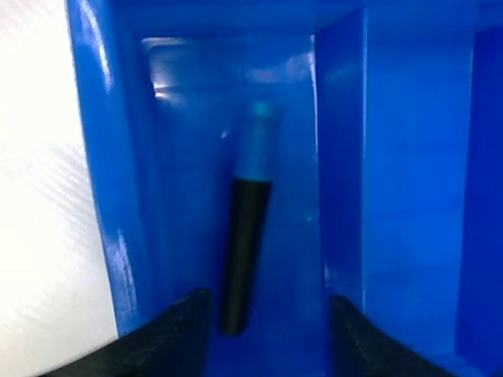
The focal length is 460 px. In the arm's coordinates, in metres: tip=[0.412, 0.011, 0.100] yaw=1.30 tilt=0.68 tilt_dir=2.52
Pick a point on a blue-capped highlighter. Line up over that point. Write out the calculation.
Blue-capped highlighter: pixel (243, 241)
Spot straight below the gripper: (236, 255)
Error right in the picture ~ 0.003 m
Error up in the picture ~ 0.006 m
Picture right, in the arm's axes = (cos(yaw), sin(yaw)) = (cos(1.30), sin(1.30)) = (0.267, 0.964)
Picture up, in the arm's axes = (-sin(yaw), cos(yaw)) = (-0.964, 0.267)
Move = error right * picture right + error up * picture up = 0.003 * (0.267, 0.964) + 0.006 * (-0.964, 0.267) = (-0.005, 0.004) m
Target = tip + move = (0.412, 0.011) + (-0.005, 0.004) = (0.407, 0.015) m
Length of the move = sqrt((-0.005)**2 + 0.004**2) = 0.006 m
Already lined up (within 0.02 m)? 0.006 < 0.02, so yes
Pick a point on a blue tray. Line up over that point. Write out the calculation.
Blue tray: pixel (100, 143)
Spot straight below the gripper: (236, 255)
Error right in the picture ~ -0.047 m
Error up in the picture ~ 0.051 m
Picture right, in the arm's axes = (cos(yaw), sin(yaw)) = (cos(1.30), sin(1.30)) = (0.267, 0.964)
Picture up, in the arm's axes = (-sin(yaw), cos(yaw)) = (-0.964, 0.267)
Move = error right * picture right + error up * picture up = -0.047 * (0.267, 0.964) + 0.051 * (-0.964, 0.267) = (-0.062, -0.032) m
Target = tip + move = (0.412, 0.011) + (-0.062, -0.032) = (0.350, -0.021) m
Length of the move = sqrt((-0.062)**2 + (-0.032)**2) = 0.070 m
Already lined up (within 0.02 m)? 0.070 >= 0.02, so no
